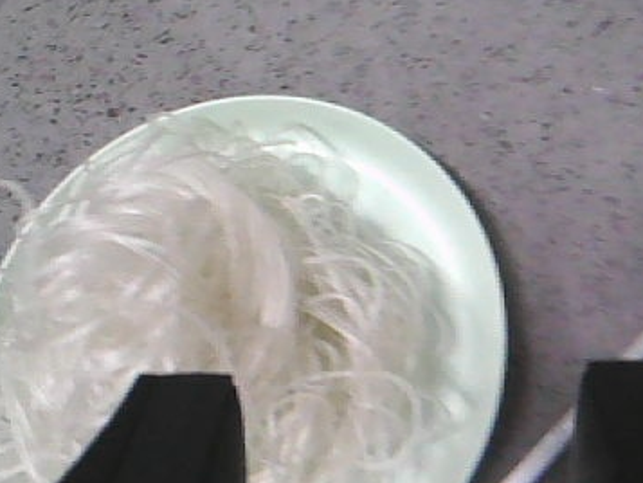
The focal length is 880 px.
Hey, which is nearer the camera, the vermicelli at (213, 303) or the spot at pixel (528, 206)? Don't guess: give "can't see it" if it isn't shown.

The vermicelli at (213, 303), by the look of it.

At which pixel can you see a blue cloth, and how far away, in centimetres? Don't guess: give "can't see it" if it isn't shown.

can't see it

